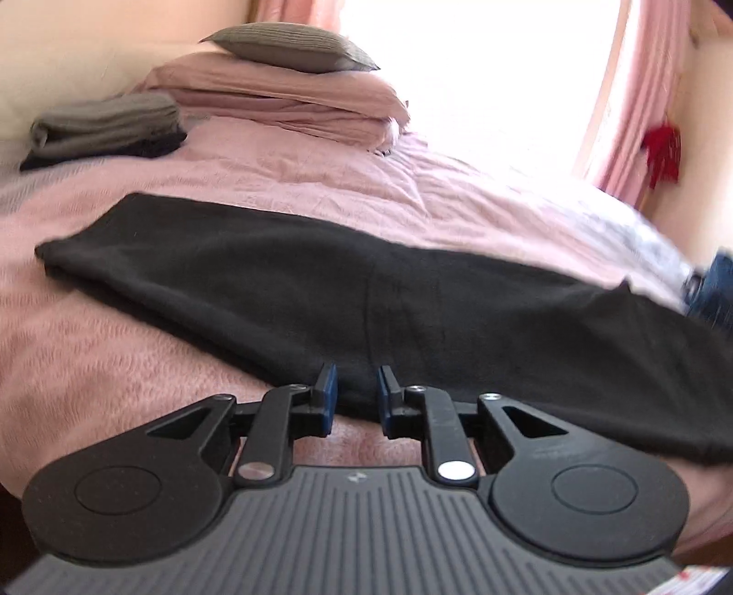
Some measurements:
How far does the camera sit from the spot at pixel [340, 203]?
Approximately 368 mm.

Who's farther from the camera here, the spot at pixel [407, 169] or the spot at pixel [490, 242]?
The spot at pixel [407, 169], by depth.

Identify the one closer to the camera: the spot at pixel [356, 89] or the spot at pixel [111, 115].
Pretty sure it's the spot at pixel [111, 115].

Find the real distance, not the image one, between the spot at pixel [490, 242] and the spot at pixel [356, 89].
They're about 522 mm apart.

